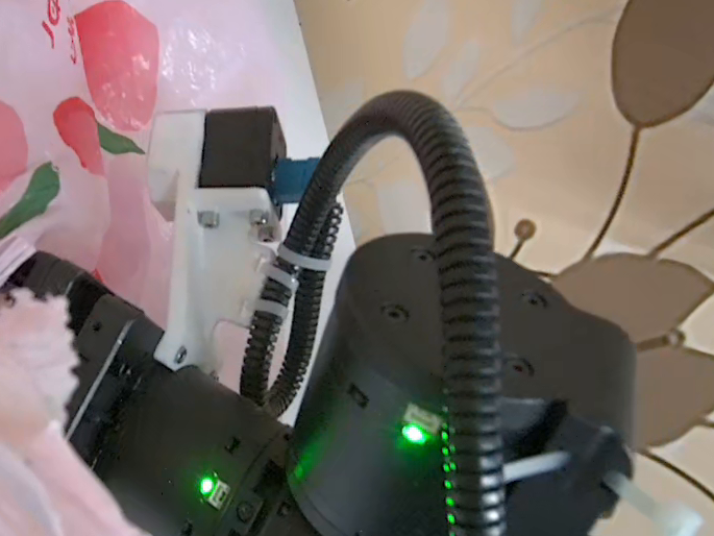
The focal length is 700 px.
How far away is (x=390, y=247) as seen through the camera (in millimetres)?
176

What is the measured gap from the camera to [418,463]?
150 millimetres

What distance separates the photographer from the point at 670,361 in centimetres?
61.7

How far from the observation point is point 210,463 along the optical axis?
199mm

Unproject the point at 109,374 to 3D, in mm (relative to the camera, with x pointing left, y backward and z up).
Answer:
(75, -201, -30)

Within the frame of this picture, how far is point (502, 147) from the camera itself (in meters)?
0.69

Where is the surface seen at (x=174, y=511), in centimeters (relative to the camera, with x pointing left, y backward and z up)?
(5.4, -19.6, -6.8)

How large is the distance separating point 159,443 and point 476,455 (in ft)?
0.36

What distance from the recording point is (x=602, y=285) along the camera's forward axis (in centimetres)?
64.3

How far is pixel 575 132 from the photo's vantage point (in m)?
0.66

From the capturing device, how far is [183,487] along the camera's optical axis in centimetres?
19.7

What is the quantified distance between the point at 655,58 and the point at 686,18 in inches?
1.20

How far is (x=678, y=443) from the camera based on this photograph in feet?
2.01

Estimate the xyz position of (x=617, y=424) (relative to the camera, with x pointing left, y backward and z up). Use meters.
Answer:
(-0.049, -0.151, -0.030)
